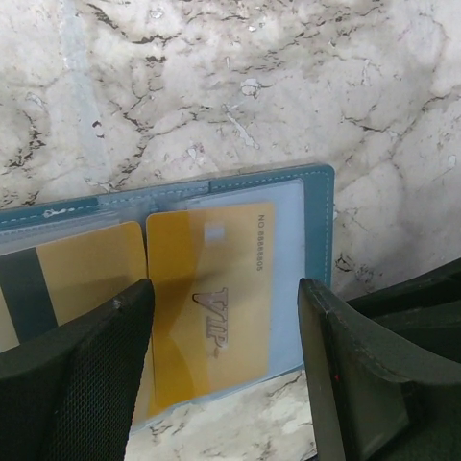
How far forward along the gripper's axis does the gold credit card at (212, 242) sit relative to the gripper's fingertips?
That'd be 23 millimetres.
